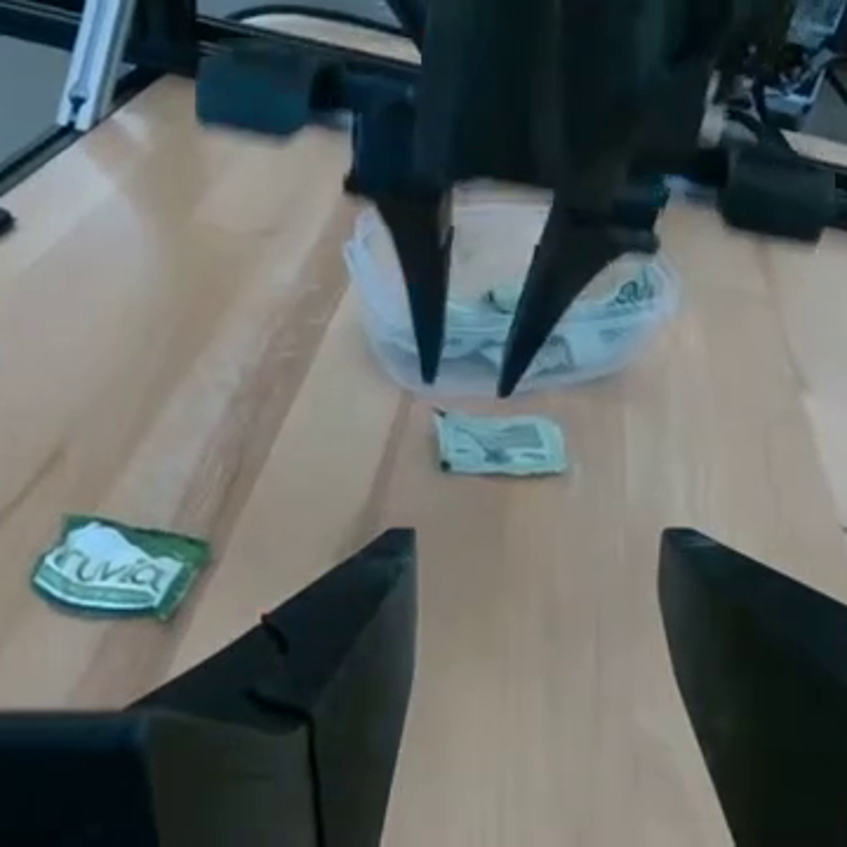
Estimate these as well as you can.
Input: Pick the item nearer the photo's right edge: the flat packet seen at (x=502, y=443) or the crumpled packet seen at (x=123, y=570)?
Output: the flat packet
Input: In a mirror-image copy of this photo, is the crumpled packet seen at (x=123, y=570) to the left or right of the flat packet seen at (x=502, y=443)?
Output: right
